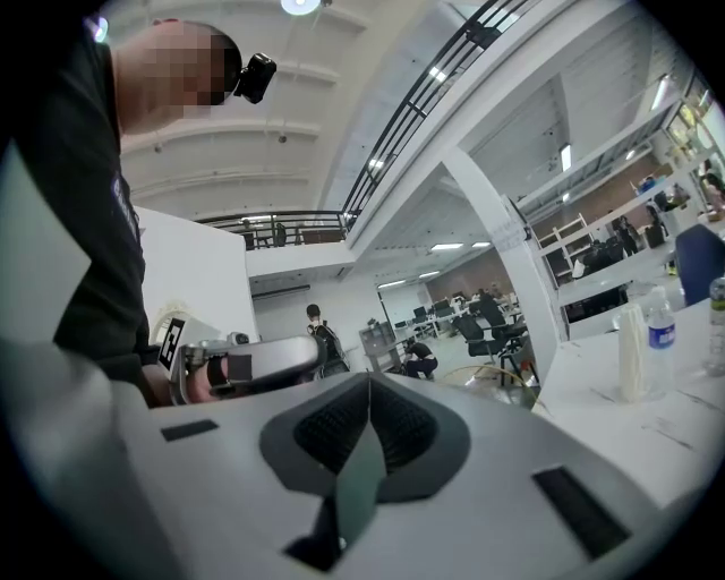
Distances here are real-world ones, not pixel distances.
Measured point to point, point column 376, row 161 and point column 403, row 170 are 0.9 metres apart.
Measured point to point, point column 281, row 287 and point column 376, row 155 are 3.4 metres apart.
Measured point to point, point column 308, row 252 and point column 348, row 342 are 2.2 metres apart.
How much farther point column 314, row 172 is than point column 281, row 287 from the camera: 0.7 metres.
